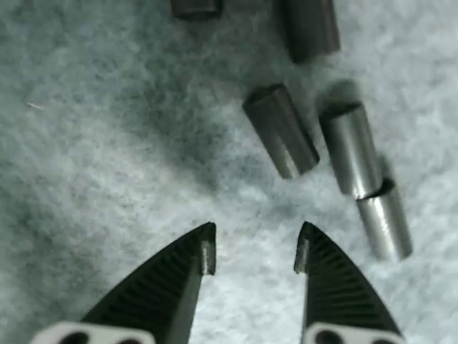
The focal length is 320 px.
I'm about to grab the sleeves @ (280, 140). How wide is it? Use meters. roughly 0.017 meters
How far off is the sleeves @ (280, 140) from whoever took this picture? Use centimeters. roughly 12.5 centimeters
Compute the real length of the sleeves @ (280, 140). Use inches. roughly 1.5 inches
